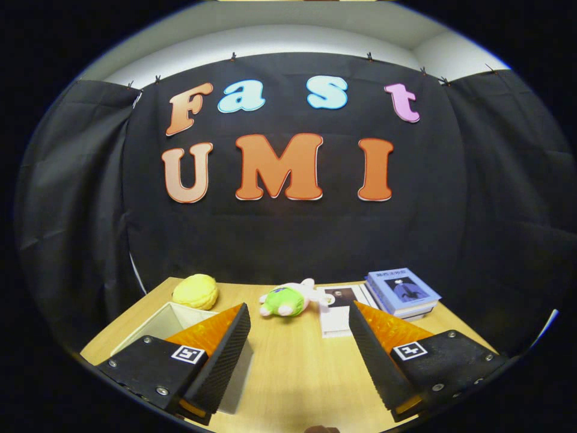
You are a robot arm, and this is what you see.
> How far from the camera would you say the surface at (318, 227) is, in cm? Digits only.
81.9
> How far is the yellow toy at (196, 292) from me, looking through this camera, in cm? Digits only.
54.1
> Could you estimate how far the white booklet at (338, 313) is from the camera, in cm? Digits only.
50.8
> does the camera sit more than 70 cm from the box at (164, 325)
no
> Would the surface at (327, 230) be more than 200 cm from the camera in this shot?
no
